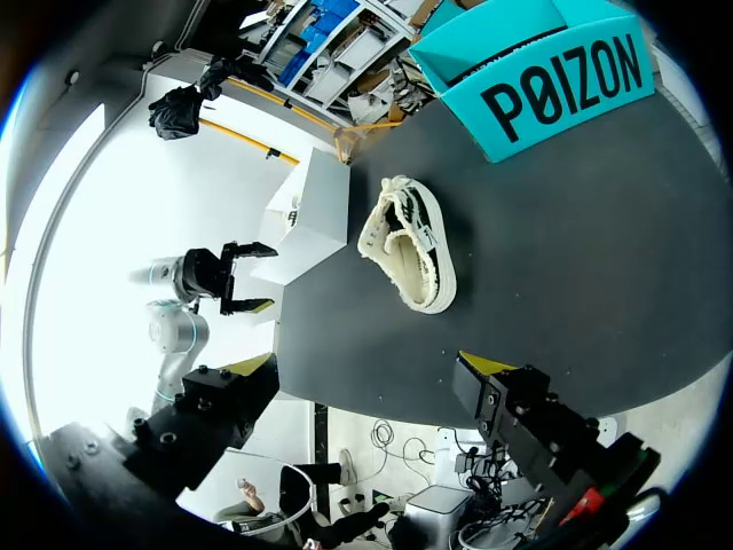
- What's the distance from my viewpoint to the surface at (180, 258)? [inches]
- approx. 14.4 inches
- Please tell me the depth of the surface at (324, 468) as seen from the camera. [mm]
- approx. 1179 millimetres
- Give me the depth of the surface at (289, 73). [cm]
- approx. 156.8 centimetres
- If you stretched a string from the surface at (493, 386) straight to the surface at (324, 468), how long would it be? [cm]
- approx. 168.7 centimetres
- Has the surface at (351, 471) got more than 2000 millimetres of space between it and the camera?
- no
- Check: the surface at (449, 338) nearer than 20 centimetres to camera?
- no
